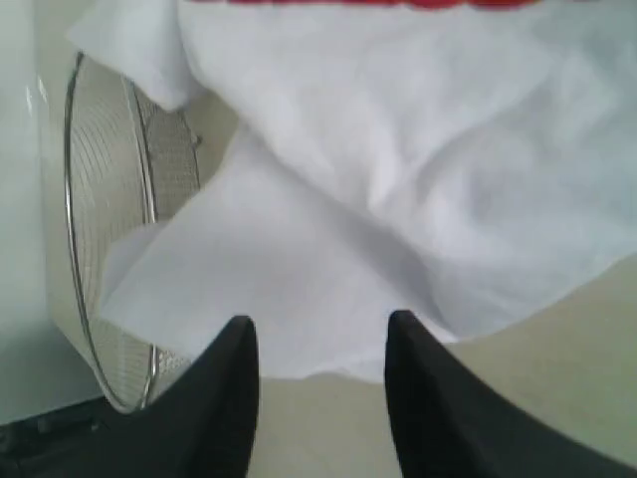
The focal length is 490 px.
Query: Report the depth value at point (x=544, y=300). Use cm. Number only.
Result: 18.2
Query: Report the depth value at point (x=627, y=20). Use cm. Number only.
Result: 15.7
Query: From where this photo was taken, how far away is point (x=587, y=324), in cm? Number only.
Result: 17.2
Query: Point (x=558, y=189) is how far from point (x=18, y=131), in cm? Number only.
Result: 89.4
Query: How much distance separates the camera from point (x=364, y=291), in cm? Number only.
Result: 24.3
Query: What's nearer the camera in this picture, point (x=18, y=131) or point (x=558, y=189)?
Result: point (x=558, y=189)
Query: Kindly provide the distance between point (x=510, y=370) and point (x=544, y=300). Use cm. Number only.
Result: 3.4
